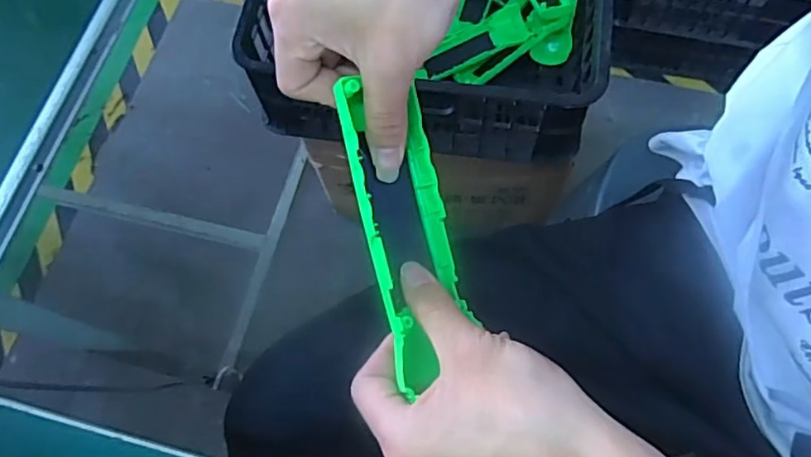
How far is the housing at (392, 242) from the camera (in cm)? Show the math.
Endpoints: (356, 74), (425, 389)
Actual span: about 15.9 cm
Apparent span = sqrt((425 - 356)^2 + (389 - 74)^2) = 322 px
Focal length: about 600 px
Distance = focal length * actual span / apparent span = 600 * 15.9 / 322 = 29.6 cm
